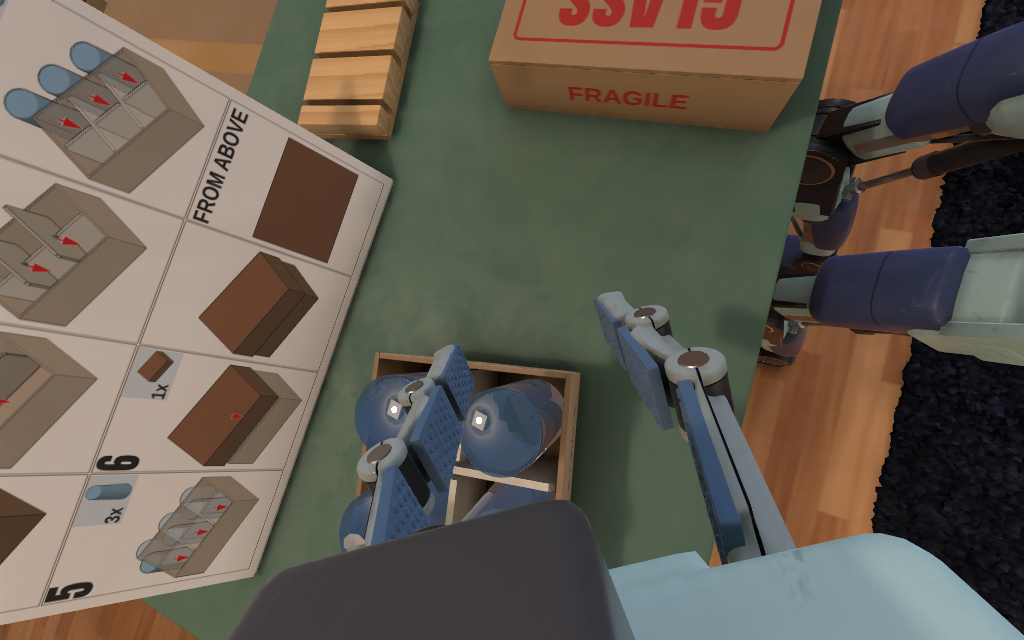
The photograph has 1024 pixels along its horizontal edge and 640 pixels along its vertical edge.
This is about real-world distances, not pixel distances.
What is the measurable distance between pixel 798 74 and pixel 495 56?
0.222 meters

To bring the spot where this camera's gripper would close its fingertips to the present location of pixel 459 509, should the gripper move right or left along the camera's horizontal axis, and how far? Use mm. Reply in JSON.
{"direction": "left", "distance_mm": 47}

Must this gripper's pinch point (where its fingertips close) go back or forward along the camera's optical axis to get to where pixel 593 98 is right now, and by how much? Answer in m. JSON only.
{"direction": "forward", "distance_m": 0.153}

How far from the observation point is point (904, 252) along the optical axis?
391 millimetres

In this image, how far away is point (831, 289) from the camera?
0.442 metres

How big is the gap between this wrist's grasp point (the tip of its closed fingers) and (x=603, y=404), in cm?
16.6

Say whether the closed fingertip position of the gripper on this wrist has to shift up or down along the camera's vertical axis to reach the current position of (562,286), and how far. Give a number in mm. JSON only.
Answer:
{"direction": "up", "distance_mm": 48}

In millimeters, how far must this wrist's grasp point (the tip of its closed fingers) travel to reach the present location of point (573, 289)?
173

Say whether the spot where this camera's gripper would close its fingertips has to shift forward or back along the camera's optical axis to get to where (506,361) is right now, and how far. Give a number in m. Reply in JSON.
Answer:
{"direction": "forward", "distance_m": 0.168}

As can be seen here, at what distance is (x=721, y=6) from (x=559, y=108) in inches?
5.37

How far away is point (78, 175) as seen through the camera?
9.78 inches

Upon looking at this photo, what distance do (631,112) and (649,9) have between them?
0.070 metres

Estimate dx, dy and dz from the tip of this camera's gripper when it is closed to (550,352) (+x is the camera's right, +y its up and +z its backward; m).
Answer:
(0.024, -0.011, -0.159)

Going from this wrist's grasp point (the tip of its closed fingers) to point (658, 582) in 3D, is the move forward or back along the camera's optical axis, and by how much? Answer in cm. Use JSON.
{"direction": "back", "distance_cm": 12.8}

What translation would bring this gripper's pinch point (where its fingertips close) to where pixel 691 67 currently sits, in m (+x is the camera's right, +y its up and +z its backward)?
(0.120, 0.200, -0.099)

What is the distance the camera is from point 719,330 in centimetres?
29.9

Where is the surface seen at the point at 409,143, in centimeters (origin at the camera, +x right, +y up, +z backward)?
(-10.8, 18.6, -39.5)

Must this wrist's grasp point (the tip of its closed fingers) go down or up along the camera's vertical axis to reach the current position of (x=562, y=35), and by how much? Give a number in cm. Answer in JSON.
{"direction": "up", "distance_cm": 24.5}

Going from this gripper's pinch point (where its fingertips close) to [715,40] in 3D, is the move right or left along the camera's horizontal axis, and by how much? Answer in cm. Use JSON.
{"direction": "right", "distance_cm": 13.6}

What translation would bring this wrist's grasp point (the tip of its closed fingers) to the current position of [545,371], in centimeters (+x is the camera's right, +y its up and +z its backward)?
(1.3, -1.7, -8.0)
